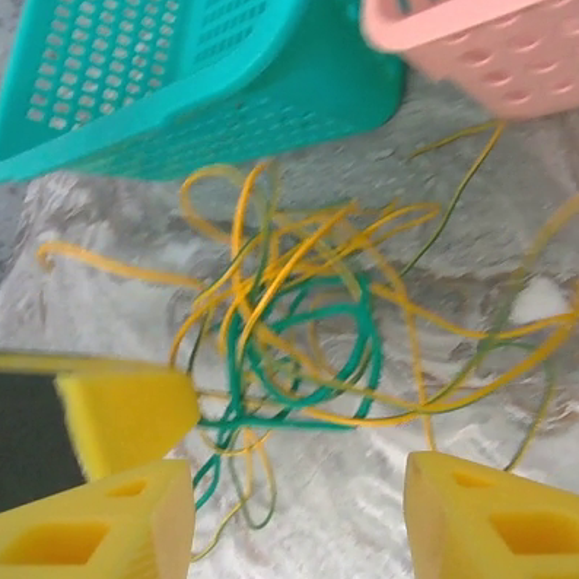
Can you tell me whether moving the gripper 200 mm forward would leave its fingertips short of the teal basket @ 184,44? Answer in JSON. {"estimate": true}
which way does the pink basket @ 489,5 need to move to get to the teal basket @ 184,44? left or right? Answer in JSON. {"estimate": "left"}
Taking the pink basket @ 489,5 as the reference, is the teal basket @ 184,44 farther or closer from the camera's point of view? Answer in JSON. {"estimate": "farther"}
